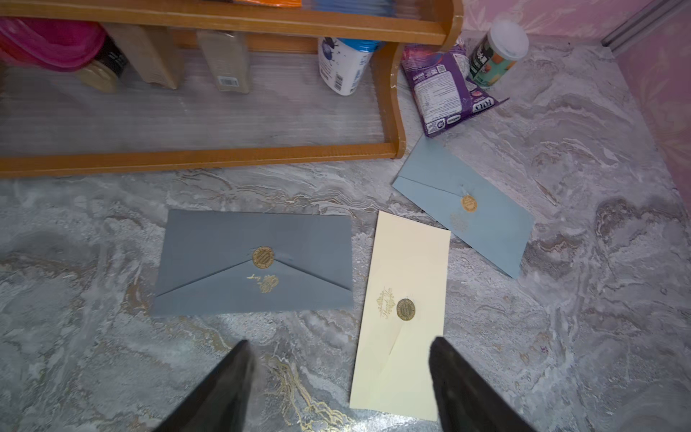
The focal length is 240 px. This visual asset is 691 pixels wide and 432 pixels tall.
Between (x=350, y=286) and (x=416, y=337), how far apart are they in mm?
102

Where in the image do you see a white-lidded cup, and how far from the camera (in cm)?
(497, 53), 37.8 cm

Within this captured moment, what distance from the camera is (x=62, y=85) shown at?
0.952 ft

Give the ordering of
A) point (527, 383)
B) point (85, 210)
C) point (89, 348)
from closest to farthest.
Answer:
point (89, 348) → point (85, 210) → point (527, 383)

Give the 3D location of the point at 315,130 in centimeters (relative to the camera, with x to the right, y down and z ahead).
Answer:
(-3.9, -10.9, 34.7)

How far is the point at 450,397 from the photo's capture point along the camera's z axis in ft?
0.262

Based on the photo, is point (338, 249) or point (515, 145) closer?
point (338, 249)

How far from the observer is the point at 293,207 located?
0.317 m

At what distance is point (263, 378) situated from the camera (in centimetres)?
26.3

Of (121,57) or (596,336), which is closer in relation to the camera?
(121,57)

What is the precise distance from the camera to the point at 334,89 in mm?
346

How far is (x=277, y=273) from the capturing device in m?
0.289

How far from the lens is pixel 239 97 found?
336 mm

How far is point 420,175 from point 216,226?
0.944 ft

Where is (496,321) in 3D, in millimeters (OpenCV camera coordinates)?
(212, 140, 332)

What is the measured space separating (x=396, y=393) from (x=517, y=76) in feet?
1.817

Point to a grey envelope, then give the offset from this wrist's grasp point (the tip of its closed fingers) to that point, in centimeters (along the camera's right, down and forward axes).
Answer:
(254, 261), offset (-10.5, 0.4, 19.3)

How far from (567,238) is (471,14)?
0.421 m

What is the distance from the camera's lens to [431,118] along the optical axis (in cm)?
37.8

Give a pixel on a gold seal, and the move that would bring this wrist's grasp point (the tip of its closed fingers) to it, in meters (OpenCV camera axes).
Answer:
(406,309), offset (0.081, 0.067, 0.216)
